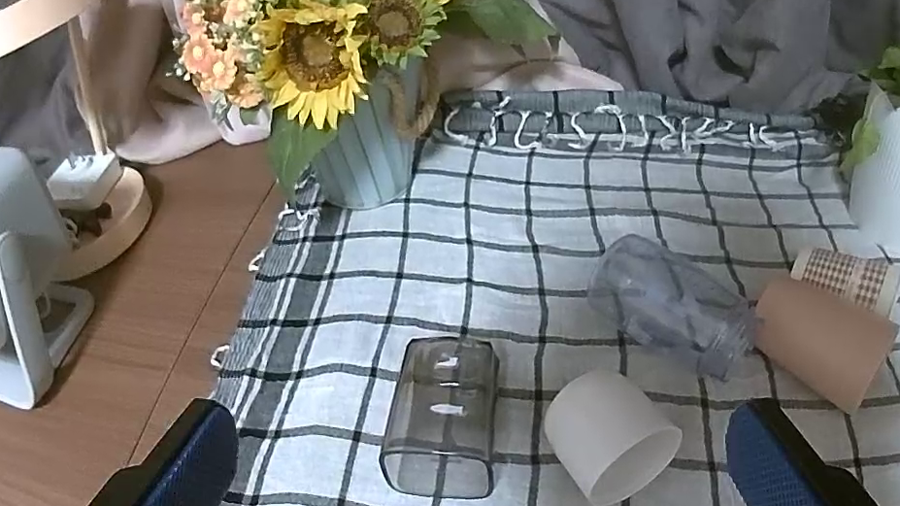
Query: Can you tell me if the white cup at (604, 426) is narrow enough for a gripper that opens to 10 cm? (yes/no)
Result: yes
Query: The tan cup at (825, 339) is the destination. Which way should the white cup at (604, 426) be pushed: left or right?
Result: right
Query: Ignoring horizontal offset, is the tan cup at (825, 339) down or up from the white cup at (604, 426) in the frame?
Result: up
